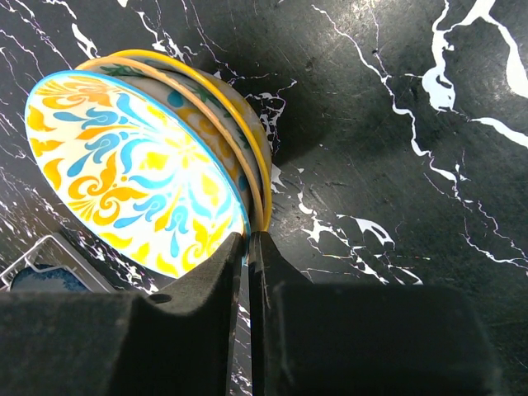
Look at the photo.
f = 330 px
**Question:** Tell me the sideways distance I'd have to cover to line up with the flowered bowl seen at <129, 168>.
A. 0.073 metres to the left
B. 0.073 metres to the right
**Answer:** A.

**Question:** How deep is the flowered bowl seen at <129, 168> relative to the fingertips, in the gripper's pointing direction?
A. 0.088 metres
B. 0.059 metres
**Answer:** B.

